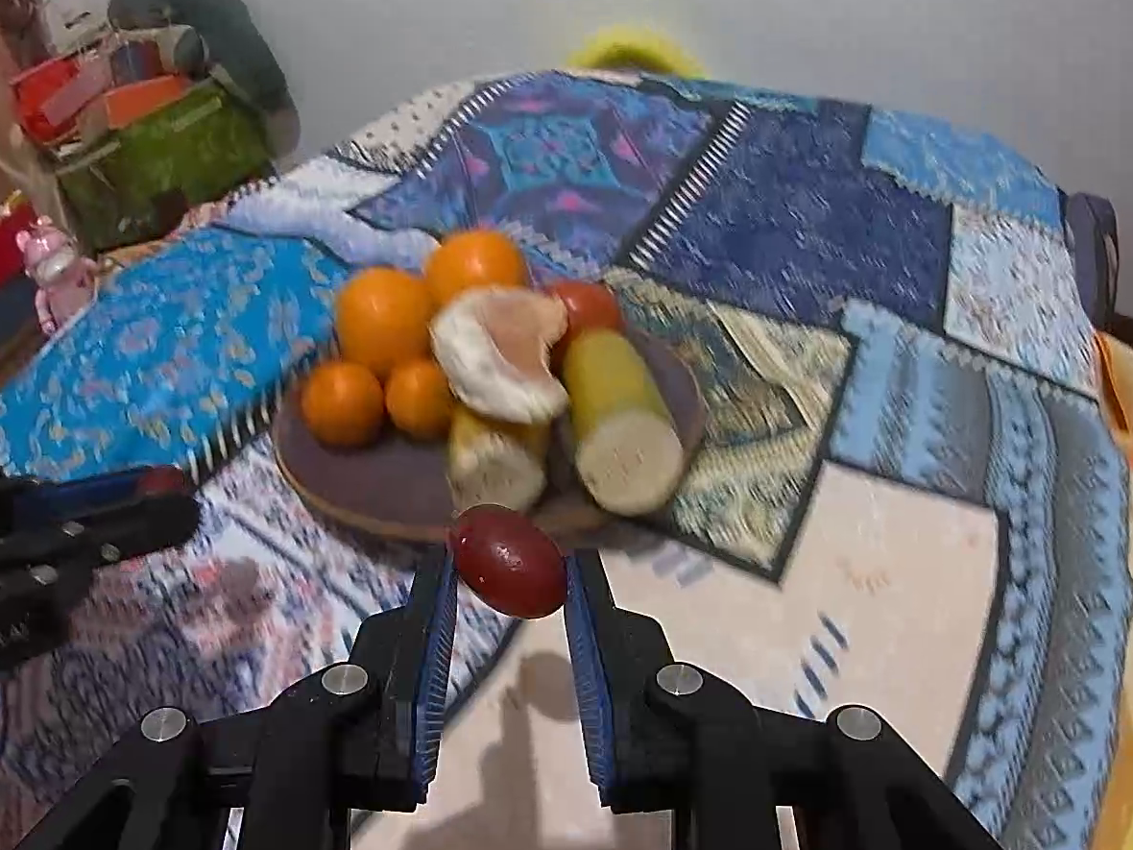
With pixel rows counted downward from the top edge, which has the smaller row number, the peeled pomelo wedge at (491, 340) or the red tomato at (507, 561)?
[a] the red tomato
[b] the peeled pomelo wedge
[b]
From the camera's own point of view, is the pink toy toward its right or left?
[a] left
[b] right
[a]
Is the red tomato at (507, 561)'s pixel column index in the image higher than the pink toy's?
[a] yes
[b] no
[a]
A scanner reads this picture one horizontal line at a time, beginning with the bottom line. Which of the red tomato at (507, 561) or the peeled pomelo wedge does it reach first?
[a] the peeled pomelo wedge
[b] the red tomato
[b]
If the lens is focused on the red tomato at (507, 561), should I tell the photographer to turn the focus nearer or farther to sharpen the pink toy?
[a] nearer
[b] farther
[b]
